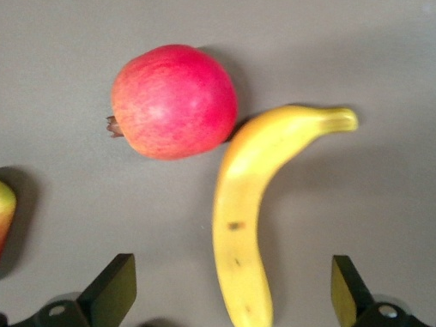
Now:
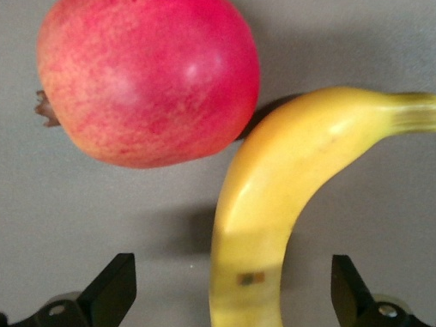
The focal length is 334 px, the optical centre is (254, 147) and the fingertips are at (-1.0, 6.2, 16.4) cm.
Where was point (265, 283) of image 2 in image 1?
[246, 229]
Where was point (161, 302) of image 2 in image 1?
[184, 253]
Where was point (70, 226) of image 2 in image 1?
[121, 200]
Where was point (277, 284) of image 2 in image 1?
[254, 229]
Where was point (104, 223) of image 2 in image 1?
[144, 198]
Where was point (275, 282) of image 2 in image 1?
[253, 228]
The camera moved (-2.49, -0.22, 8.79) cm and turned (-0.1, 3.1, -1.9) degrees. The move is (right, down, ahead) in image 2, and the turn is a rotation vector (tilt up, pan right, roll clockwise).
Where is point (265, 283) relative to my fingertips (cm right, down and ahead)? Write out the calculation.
Same point in image 1: (246, 229)
Lens distortion: small
Corrected for the turn = (246, 229) rotated by (0.1, -3.1, 1.9) degrees = (225, 228)
Disparity in y = 228 - 283 = -55 px
Pixels from centre = 228 - 147 = 81 px
Depth = (focal length * move down - pixels from centre * move ahead) / disparity = (334 * (-0.22) - 81 * 8.79) / (-55) = (-73.48 - 711.99) / (-55) = -785.47 / (-55) = 14.3 cm
Right of the camera = (x - centre x) * depth / focal length = (265 - 254) * 14.3 / 334 = 0.5 cm
Down from the camera = (y - centre y) * depth / focal length = (283 - 147) * 14.3 / 334 = 5.8 cm
From the fingertips = (right, down, depth) - fingertips = (0.5, 5.8, 14.3) - (-1.0, 6.2, 16.4) = (1.5, -0.4, -2.1) cm
Between the fingers? yes
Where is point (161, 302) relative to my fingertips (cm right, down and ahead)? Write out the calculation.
Same point in image 1: (184, 253)
Lens distortion: small
Corrected for the turn = (184, 253) rotated by (0.1, -3.1, 1.9) degrees = (161, 251)
Disparity in y = 251 - 302 = -51 px
Pixels from centre = 251 - 147 = 104 px
Depth = (focal length * move down - pixels from centre * move ahead) / disparity = (334 * (-0.22) - 104 * 8.79) / (-51) = (-73.48 - 914.16) / (-51) = -987.64 / (-51) = 19.4 cm
Right of the camera = (x - centre x) * depth / focal length = (161 - 254) * 19.4 / 334 = -5.4 cm
Down from the camera = (y - centre y) * depth / focal length = (302 - 147) * 19.4 / 334 = 9.0 cm
From the fingertips = (right, down, depth) - fingertips = (-5.4, 9.0, 19.4) - (-1.0, 6.2, 16.4) = (-4.4, 2.8, 3.0) cm
Between the fingers? no
